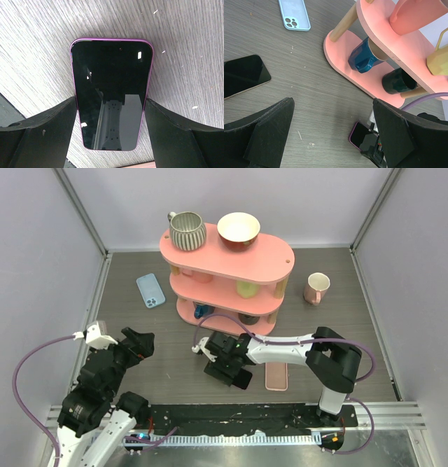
the purple-edged phone seen at x=109, y=87 vs pixel x=120, y=131, which is further away
Return JSON. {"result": "pixel x=120, y=131"}
Depth estimate for pixel x=98, y=30, please. Use mm. Return JSON. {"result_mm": 114}
Along the viewing direction, how far away is pixel x=134, y=21? Use mm. Return JSON. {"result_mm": 110}
Less than 200 millimeters from the camera: is that where pixel x=186, y=78 is? Return JSON. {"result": true}
What's the distance to pixel x=145, y=98 from the camera position? Use mm. Return JSON. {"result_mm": 139}
What distance is pixel x=100, y=98 from the camera at? Use mm. Return JSON. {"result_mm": 139}
What's the camera's distance to pixel x=49, y=89? Use mm. Return JSON. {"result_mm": 144}
Pixel x=100, y=98 and pixel x=186, y=78: distance? Use mm. Return JSON. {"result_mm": 87}
